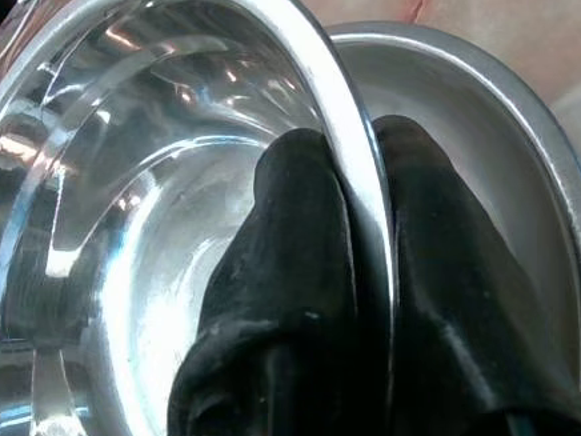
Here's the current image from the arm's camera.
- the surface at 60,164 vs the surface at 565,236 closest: The surface at 565,236.
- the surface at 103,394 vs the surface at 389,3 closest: The surface at 103,394.
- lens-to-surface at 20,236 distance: 171mm.
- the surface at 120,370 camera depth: 165mm.
